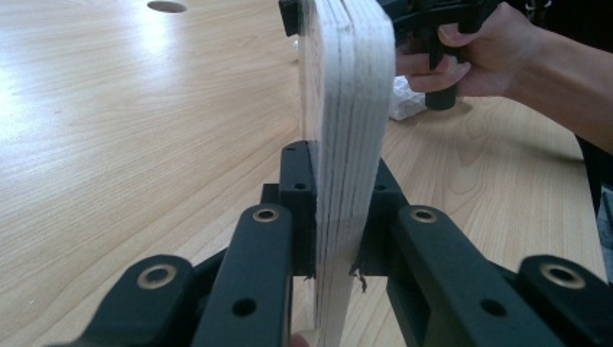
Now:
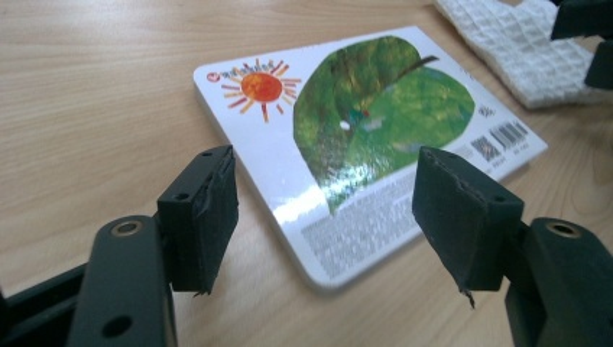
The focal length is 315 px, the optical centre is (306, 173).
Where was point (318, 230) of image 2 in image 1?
hidden
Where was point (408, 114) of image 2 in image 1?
hidden
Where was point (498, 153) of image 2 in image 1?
hidden
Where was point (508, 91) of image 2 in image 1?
hidden
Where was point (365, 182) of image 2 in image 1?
hidden
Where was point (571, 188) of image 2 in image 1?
[446, 175]
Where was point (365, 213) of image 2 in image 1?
hidden
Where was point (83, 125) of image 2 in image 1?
out of view
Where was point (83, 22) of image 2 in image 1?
out of view
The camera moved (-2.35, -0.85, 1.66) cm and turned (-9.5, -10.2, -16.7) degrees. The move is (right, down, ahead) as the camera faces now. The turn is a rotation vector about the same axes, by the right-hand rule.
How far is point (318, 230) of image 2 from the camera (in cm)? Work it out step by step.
In image 1: hidden, so can't triangulate
Estimated depth ≈ 12.7 cm
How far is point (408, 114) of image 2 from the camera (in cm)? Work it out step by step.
In image 1: hidden, so can't triangulate
Estimated depth ≈ 18.0 cm
